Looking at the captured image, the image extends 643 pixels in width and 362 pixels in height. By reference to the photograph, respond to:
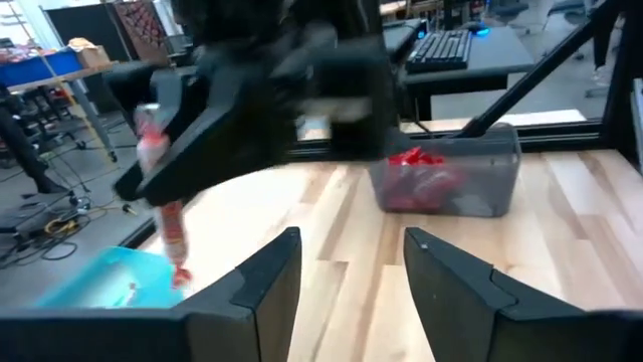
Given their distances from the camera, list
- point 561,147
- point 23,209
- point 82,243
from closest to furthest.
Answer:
point 561,147 → point 82,243 → point 23,209

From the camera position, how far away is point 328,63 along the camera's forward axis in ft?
0.509

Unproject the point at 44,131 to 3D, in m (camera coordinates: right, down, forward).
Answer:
(-3.307, -0.623, 3.803)

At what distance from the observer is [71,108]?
13.509 feet

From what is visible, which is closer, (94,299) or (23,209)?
(94,299)

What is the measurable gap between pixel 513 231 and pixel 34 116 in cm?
504.6

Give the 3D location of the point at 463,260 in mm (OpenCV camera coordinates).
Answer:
(34, 19, 79)

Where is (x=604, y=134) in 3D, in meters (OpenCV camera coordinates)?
(0.433, -0.077, 0.498)

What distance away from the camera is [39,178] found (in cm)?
297.8

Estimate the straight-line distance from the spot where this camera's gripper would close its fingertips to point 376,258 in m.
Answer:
0.305

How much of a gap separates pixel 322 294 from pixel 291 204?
21.0 cm

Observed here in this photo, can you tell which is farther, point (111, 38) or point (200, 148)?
point (111, 38)

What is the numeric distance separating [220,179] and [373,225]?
33.0cm

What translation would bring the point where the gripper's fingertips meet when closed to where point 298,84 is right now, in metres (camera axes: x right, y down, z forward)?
(-0.023, -0.068, 0.052)

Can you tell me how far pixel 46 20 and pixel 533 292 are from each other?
5387 mm

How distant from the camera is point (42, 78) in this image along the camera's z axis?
317.6 centimetres

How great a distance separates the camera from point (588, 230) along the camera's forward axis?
0.370 meters

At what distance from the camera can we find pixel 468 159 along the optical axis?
1.667 feet

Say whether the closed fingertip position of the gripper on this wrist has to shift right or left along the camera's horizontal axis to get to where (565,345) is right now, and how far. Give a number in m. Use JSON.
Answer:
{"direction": "right", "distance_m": 0.023}

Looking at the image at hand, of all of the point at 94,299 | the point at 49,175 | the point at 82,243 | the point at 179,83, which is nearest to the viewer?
the point at 179,83

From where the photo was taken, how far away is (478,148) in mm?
497

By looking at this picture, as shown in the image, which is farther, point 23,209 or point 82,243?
point 23,209

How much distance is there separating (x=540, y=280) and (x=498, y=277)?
0.323m

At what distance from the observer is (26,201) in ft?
9.844

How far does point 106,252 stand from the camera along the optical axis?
41.7 centimetres

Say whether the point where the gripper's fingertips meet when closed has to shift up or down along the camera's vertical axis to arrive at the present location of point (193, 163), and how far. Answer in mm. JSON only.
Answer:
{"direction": "up", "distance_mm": 28}

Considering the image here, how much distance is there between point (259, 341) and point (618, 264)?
0.407 meters
